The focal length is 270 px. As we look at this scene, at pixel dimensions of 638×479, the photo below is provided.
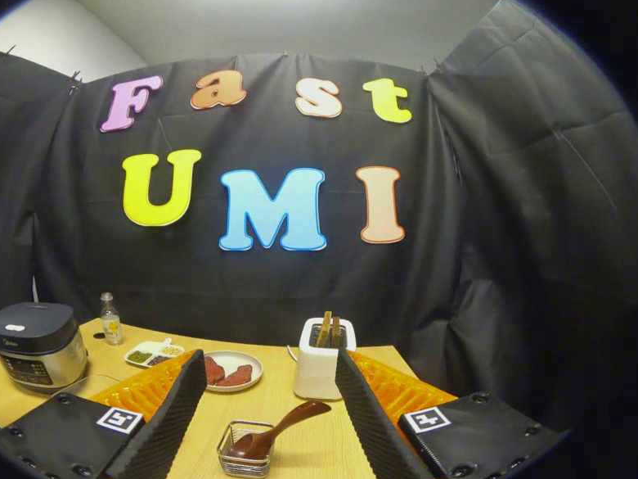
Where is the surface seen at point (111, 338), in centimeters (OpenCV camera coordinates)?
(-63.2, 35.9, 57.4)

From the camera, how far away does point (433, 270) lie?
0.87 meters

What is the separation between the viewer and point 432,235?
89.0cm

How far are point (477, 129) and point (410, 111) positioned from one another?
310 millimetres

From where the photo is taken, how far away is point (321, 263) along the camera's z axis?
0.87m

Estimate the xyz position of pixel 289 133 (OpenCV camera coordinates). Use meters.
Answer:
(-0.095, -0.435, 0.882)

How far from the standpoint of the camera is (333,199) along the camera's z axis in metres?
0.89

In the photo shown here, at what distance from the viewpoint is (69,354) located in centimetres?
30.3

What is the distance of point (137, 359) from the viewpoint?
0.53m

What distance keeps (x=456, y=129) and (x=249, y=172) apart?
86.2cm

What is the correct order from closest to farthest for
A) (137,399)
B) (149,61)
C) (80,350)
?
(137,399) → (80,350) → (149,61)

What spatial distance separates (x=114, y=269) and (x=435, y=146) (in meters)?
1.38

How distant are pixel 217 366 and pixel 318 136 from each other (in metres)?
0.91

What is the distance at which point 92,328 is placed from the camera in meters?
0.65

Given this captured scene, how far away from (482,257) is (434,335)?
35.2cm

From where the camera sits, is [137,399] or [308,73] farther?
[308,73]

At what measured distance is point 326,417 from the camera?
16.68 inches

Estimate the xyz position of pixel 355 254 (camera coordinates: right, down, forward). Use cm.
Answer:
(12.4, 5.6, 88.2)

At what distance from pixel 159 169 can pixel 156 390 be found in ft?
3.15

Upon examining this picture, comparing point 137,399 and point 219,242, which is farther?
point 219,242

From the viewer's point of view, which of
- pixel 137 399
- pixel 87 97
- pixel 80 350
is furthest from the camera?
pixel 87 97

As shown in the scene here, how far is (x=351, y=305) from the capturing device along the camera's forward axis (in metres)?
0.88

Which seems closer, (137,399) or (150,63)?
(137,399)
